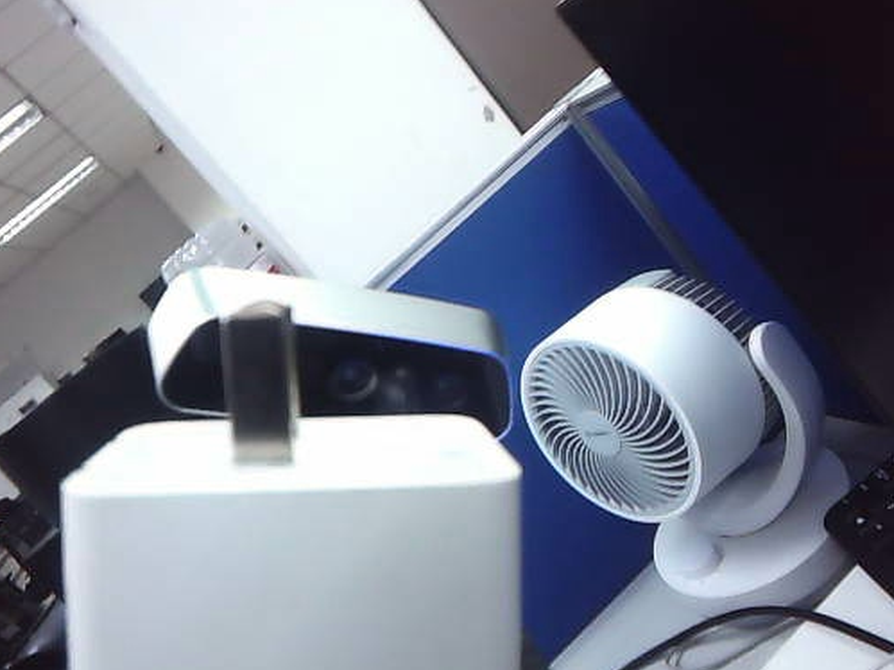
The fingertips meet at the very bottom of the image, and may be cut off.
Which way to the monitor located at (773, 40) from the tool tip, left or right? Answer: right
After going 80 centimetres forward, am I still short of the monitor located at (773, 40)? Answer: no
